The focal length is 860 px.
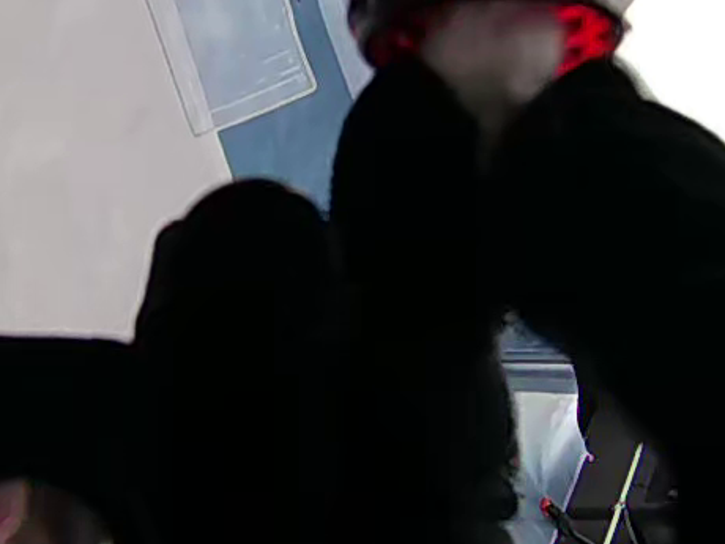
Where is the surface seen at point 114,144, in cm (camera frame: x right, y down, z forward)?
(-21.6, -11.2, 72.7)

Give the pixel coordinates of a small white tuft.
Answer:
(490, 51)

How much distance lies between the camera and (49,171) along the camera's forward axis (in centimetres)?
66.4

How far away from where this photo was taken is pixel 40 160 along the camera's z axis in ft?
2.156

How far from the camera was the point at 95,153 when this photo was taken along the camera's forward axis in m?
0.708

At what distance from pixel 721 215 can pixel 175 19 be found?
79.1 cm

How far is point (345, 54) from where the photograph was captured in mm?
1055

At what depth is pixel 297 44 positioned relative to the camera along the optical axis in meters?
0.971

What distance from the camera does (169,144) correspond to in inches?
30.98

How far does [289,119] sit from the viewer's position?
0.947m

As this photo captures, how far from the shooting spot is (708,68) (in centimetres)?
321.6

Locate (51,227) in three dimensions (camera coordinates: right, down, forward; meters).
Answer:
(-0.251, -0.036, 0.663)

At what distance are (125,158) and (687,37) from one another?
2.830 meters
